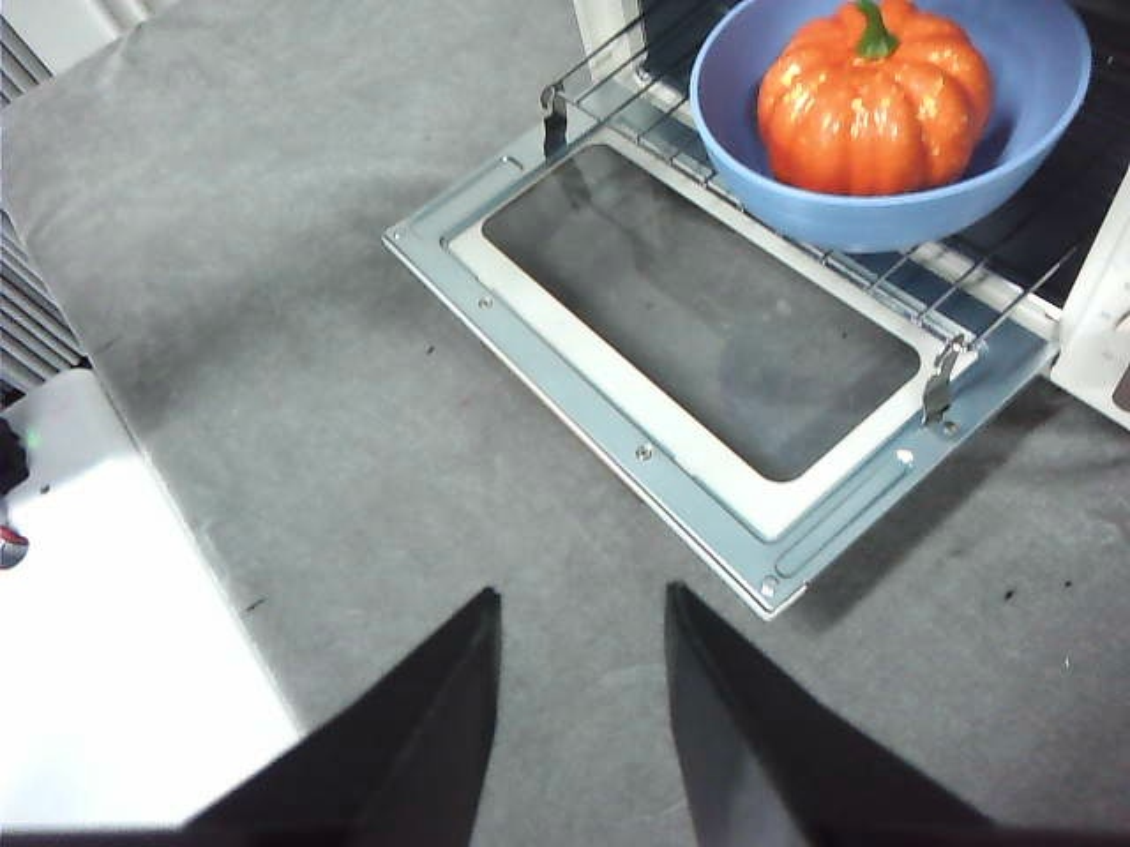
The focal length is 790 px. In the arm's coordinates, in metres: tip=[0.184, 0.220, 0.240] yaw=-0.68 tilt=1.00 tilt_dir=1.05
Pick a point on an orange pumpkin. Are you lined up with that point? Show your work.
Orange pumpkin: at (873, 97)
Spot straight below the gripper: (717, 827)
Error right in the image ≈ 0.087 m
Error up in the image ≈ 0.206 m
Image right, in the arm's axes = (cos(yaw), sin(yaw)) = (cos(-0.68), sin(-0.68)) = (0.778, -0.629)
Image up, in the arm's axes = (-sin(yaw), cos(yaw)) = (0.629, 0.778)
Move = error right * image right + error up * image up = 0.087 * (0.778, -0.629) + 0.206 * (0.629, 0.778) = (0.197, 0.106) m
Target = tip + move = (0.184, 0.220) + (0.197, 0.106) = (0.381, 0.326) m
Length of the move = sqrt(0.197^2 + 0.106^2) = 0.224 m
Lined up (within 0.02 m)? 0.224 >= 0.02, so no
